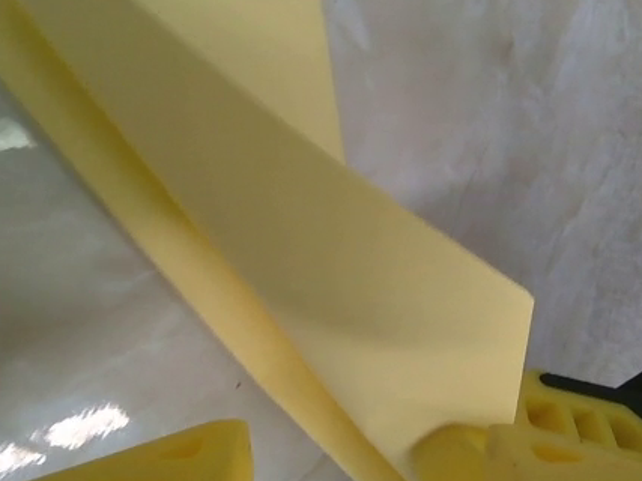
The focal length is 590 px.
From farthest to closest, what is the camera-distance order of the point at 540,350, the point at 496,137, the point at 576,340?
the point at 576,340, the point at 540,350, the point at 496,137

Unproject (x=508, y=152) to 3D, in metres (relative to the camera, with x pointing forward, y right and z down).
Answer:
(0.226, 0.073, -0.034)

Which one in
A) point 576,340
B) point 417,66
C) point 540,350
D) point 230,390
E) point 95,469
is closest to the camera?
point 95,469

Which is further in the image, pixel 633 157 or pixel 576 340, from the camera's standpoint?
pixel 633 157

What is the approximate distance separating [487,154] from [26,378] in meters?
0.17

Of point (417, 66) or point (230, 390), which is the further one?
point (417, 66)

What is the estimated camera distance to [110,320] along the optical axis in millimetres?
113

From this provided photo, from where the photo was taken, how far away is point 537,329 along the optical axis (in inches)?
11.07

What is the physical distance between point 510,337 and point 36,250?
0.271 feet

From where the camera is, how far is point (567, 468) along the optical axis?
72 millimetres

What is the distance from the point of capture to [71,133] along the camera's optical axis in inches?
3.96

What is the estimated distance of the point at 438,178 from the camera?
0.625 feet

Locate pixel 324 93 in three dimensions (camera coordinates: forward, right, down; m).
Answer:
(0.145, 0.001, -0.036)

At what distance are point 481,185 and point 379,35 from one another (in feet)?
0.26

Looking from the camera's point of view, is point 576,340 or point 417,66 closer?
point 417,66

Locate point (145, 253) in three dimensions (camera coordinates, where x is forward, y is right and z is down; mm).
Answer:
(116, -33, 2)

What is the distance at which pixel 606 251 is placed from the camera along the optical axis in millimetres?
346

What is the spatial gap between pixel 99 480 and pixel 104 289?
0.147 feet

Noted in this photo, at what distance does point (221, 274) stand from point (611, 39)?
262 millimetres

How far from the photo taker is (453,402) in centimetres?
11.4

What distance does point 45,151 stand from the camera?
0.10 meters

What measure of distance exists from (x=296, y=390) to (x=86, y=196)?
0.07 m

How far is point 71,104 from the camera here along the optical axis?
0.10m
